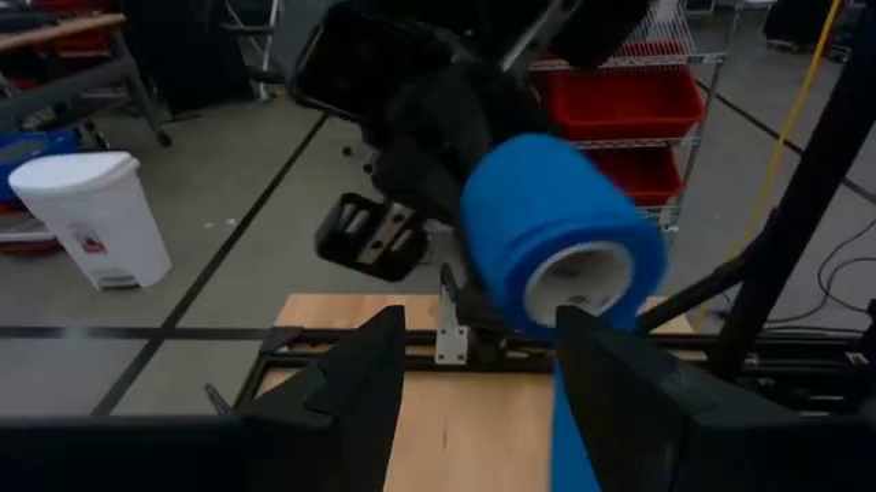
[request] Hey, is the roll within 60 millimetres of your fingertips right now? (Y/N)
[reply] Y
